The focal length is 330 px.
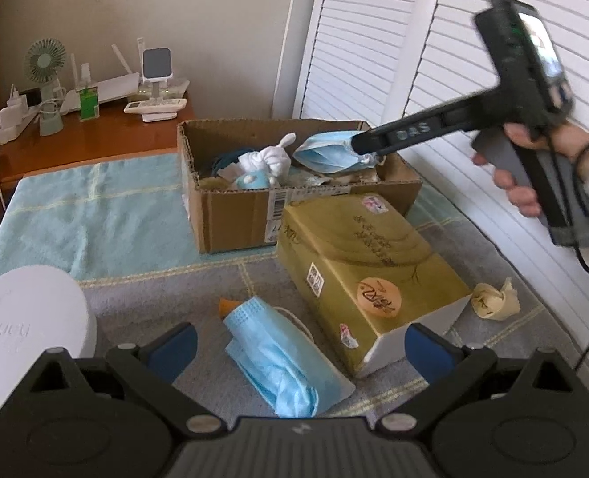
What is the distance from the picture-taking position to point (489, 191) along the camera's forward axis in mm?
384

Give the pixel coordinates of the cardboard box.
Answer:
[234,220]

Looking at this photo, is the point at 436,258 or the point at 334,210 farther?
the point at 334,210

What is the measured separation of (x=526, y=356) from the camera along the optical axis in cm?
24.1

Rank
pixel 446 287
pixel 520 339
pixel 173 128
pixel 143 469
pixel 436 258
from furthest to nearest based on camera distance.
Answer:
1. pixel 173 128
2. pixel 520 339
3. pixel 436 258
4. pixel 446 287
5. pixel 143 469

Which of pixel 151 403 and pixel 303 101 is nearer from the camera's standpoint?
pixel 151 403

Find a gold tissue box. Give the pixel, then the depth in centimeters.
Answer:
[367,278], 20.9 centimeters

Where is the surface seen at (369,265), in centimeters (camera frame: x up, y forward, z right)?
(-1.8, 21.8, 5.0)

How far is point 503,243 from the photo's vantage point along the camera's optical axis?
14.68 inches

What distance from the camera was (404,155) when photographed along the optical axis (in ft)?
1.734

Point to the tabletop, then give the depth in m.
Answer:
[136, 305], 0.235 m

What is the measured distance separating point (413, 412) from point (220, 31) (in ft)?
3.135

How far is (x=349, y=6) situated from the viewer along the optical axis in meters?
0.634

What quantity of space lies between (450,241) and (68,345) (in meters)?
0.364

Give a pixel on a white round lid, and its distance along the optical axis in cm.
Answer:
(25, 331), 12.9 cm

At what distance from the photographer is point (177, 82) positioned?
0.741m

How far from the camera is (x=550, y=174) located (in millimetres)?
170

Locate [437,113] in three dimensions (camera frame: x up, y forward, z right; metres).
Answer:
(0.085, 0.199, 0.096)

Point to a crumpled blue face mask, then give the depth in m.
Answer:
(276,367), 0.188 m

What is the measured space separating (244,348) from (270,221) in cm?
11.5

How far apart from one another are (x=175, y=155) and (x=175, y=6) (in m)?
0.584

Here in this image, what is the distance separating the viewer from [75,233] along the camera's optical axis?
10.92 inches

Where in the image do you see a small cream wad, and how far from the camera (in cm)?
[494, 303], 25.1 cm
